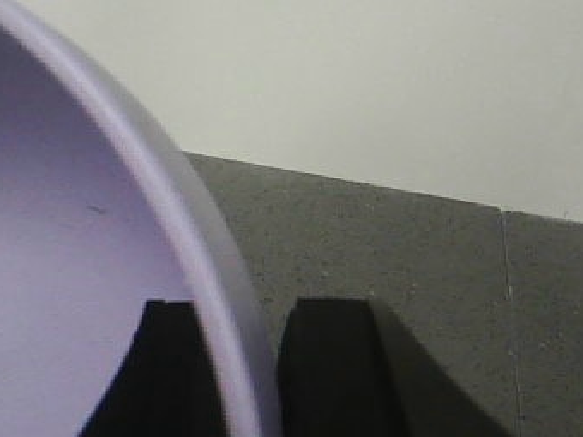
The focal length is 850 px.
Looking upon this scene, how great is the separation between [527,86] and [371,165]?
13.5 centimetres

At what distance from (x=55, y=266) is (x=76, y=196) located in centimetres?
1.5

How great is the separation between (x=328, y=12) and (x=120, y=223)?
0.509 metres

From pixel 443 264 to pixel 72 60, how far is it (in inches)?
21.01

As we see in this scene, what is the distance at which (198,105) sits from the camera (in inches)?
26.83

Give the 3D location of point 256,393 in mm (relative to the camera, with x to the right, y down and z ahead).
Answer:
(-4, 18, 88)

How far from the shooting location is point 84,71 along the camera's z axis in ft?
0.299

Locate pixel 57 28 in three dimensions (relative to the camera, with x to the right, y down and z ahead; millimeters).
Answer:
(-189, -153, 669)

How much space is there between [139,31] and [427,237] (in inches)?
10.78

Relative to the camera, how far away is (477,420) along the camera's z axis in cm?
8.7

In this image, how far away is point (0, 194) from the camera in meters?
0.145

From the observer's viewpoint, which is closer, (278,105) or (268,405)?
(268,405)

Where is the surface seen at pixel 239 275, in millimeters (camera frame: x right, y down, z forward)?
(-6, 6, 96)

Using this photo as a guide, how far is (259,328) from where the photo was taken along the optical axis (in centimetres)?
9.6

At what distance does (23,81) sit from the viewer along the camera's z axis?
126 millimetres

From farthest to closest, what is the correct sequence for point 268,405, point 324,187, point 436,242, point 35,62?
point 324,187 > point 436,242 > point 35,62 > point 268,405

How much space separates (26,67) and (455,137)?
1.832 feet

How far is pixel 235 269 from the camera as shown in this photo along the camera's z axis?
0.096 m

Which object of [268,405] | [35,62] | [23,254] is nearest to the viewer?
[268,405]

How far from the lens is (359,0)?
611mm

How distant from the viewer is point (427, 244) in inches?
24.59

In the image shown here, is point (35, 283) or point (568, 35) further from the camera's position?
point (568, 35)
